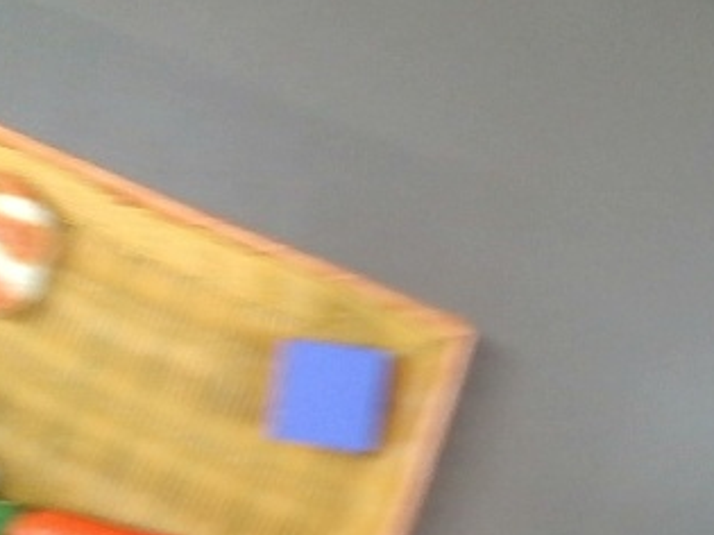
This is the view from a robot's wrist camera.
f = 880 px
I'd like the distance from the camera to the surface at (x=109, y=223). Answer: About 0.575 meters from the camera.
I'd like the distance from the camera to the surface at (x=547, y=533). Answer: About 0.564 meters from the camera.
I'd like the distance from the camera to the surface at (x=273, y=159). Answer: About 0.600 meters from the camera.
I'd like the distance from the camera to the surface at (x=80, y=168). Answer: About 0.541 meters from the camera.
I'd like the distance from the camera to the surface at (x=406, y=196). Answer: About 0.593 meters from the camera.
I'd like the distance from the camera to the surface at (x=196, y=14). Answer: About 0.613 meters from the camera.
